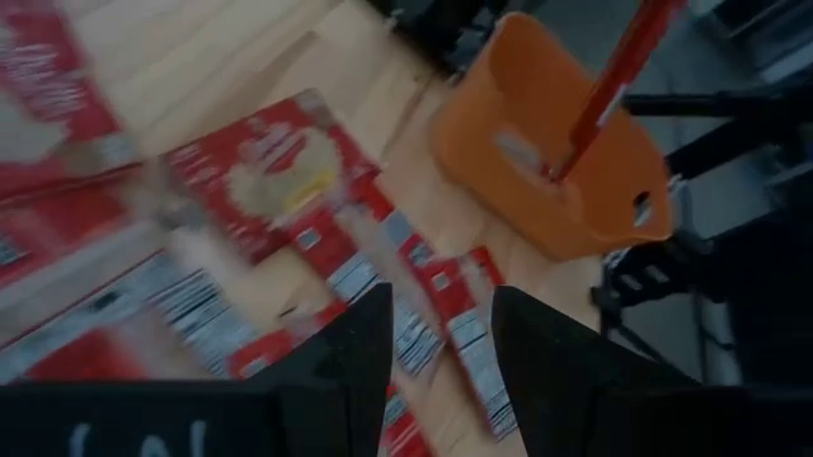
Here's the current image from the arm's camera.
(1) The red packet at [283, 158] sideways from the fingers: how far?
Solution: left 117 millimeters
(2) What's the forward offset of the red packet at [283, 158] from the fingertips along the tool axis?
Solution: 250 millimeters
